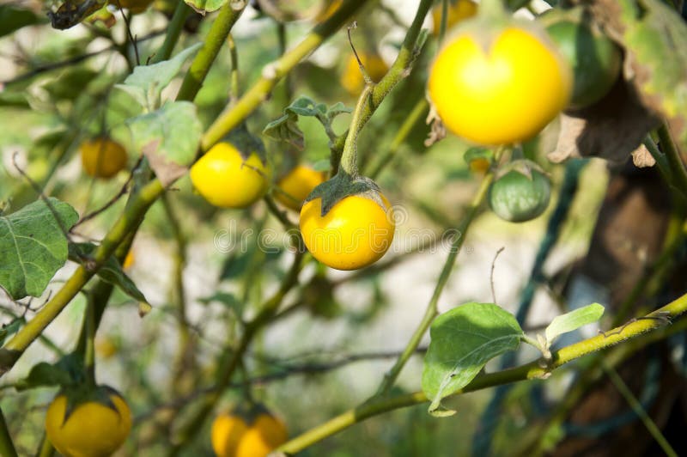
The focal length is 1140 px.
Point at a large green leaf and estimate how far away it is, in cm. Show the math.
Position in the image: (465, 347)
Endpoints: (422, 390), (502, 309)
Size in pixels = √((502 - 422)² + (390 - 309)²) = 114 px
Physical size ≈ 3.3 cm
Depth = focal length × physical size / size in pixels = 1140 × 3.3 / 114 = 33.0 cm
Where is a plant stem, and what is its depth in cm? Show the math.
Position in the image: (440, 285)
Endpoints: (385, 393), (498, 153)
Size in pixels = √((498 - 385)² + (393 - 153)²) = 265 px
Physical size ≈ 9.0 cm
Depth = focal length × physical size / size in pixels = 1140 × 9.0 / 265 = 38.7 cm
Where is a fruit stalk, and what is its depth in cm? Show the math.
Position in the image: (353, 135)
Endpoints: (346, 173), (366, 85)
Size in pixels = √((366 - 346)² + (173 - 85)²) = 90 px
Physical size ≈ 2.6 cm
Depth = focal length × physical size / size in pixels = 1140 × 2.6 / 90 = 32.9 cm
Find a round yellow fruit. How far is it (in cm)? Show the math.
Position in the image: (499, 86)
Endpoints: (428, 91), (571, 79)
Size in pixels = √((571 - 428)² + (91 - 79)²) = 144 px
Physical size ≈ 2.9 cm
Depth = focal length × physical size / size in pixels = 1140 × 2.9 / 144 = 23.0 cm
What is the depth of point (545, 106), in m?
0.233
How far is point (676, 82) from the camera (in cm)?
23.6
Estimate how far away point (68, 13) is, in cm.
32.5
